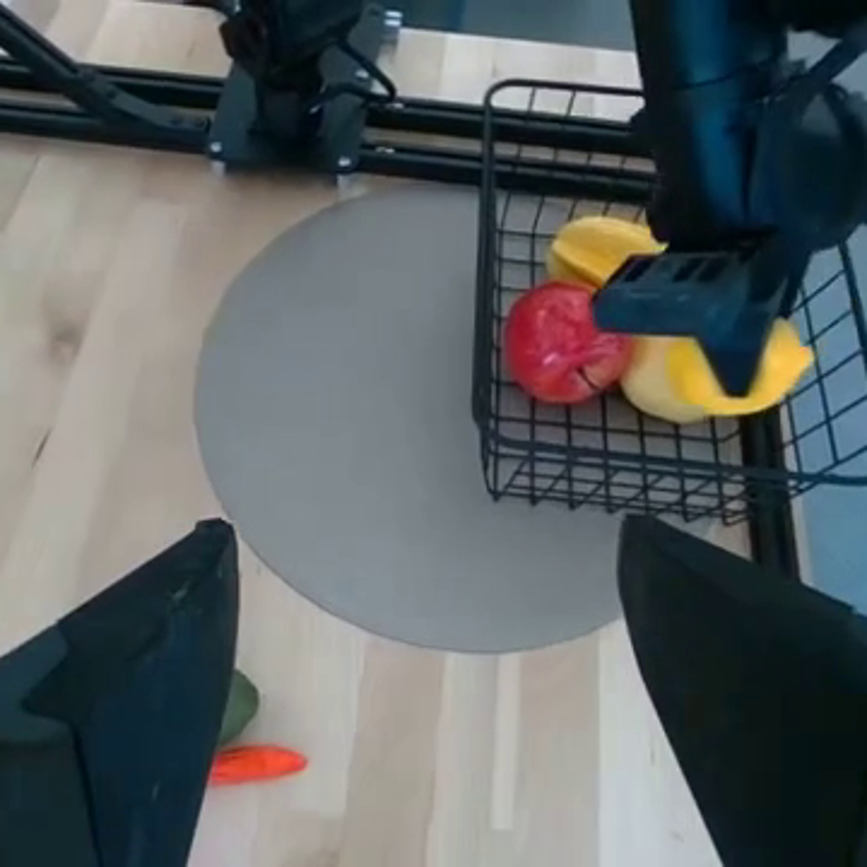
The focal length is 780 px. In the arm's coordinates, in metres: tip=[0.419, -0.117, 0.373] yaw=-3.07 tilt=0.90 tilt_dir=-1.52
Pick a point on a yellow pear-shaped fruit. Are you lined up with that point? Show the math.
Yellow pear-shaped fruit: pixel (786, 352)
Where the gripper would land if lowered vertically: (356, 815)
Error right in the picture: about 0.212 m
Error up in the picture: about 0.195 m
Picture right, in the arm's axes = (cos(yaw), sin(yaw)) = (cos(-3.07), sin(-3.07)) = (-0.997, -0.072)
Picture up, in the arm's axes = (-sin(yaw), cos(yaw)) = (0.072, -0.997)
Move = error right * picture right + error up * picture up = 0.212 * (-0.997, -0.072) + 0.195 * (0.072, -0.997) = (-0.197, -0.210) m
Goal = tip + move = (0.419, -0.117) + (-0.197, -0.210) = (0.222, -0.327) m
Distance to move = sqrt((-0.197)^2 + (-0.210)^2) = 0.288 m
Lined up (within 0.02 m)? 0.288 >= 0.02, so no
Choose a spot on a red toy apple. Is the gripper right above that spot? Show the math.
Red toy apple: pixel (567, 360)
Where the gripper would land if lowered vertically: (356, 815)
Error right in the picture: about 0.135 m
Error up in the picture: about 0.263 m
Picture right, in the arm's axes = (cos(yaw), sin(yaw)) = (cos(-3.07), sin(-3.07)) = (-0.997, -0.072)
Picture up, in the arm's axes = (-sin(yaw), cos(yaw)) = (0.072, -0.997)
Move = error right * picture right + error up * picture up = 0.135 * (-0.997, -0.072) + 0.263 * (0.072, -0.997) = (-0.116, -0.272) m
Goal = tip + move = (0.419, -0.117) + (-0.116, -0.272) = (0.303, -0.389) m
Distance to move = sqrt((-0.116)^2 + (-0.272)^2) = 0.296 m
Lined up (within 0.02 m)? 0.296 >= 0.02, so no
